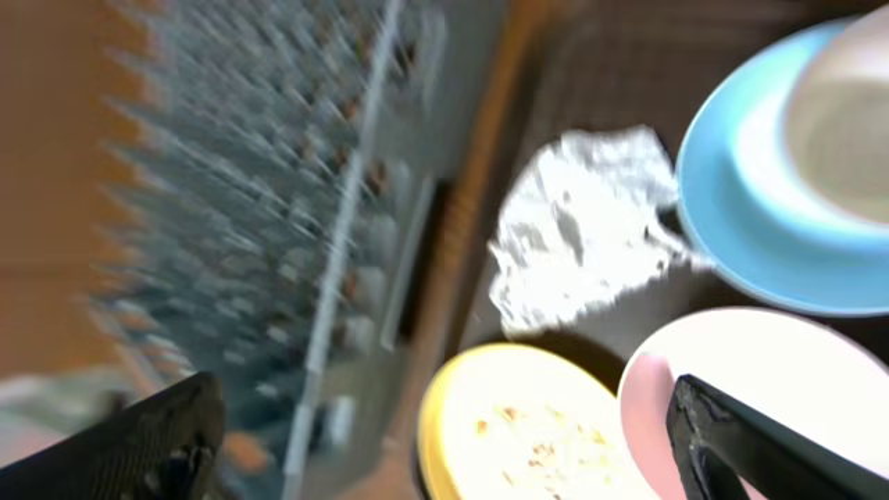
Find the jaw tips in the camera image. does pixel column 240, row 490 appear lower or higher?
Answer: Lower
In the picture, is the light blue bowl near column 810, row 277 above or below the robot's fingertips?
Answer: Above
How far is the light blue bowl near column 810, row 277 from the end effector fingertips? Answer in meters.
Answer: About 0.208 m
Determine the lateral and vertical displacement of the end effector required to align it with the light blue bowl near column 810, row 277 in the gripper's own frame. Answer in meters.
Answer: 0.172 m to the right, 0.028 m down
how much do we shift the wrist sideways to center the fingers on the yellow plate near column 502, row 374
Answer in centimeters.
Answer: 4.5 cm to the right
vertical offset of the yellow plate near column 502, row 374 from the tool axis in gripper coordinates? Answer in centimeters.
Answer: 15.3 cm down
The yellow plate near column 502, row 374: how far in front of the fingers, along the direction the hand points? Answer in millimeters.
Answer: About 194 mm
